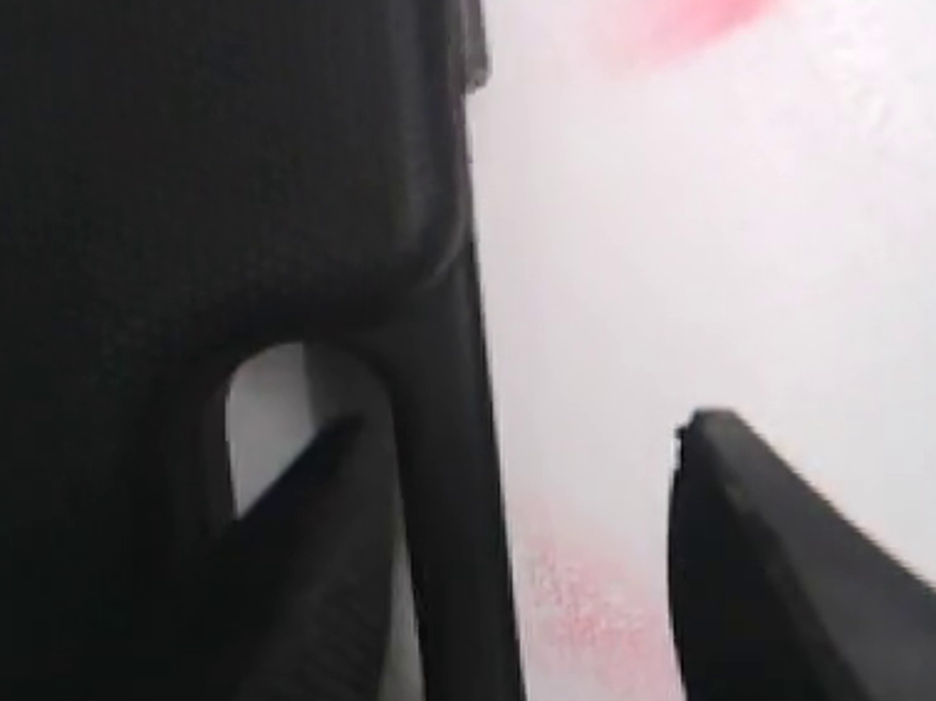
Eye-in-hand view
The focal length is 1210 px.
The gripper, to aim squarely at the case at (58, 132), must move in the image up.
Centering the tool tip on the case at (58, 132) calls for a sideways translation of 5.2 cm left.
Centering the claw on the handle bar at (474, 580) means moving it 0.8 cm left and 2.5 cm down.
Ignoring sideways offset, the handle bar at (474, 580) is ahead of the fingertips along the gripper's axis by 2.9 cm.
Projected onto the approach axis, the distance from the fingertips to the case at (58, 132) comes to 2.7 cm.
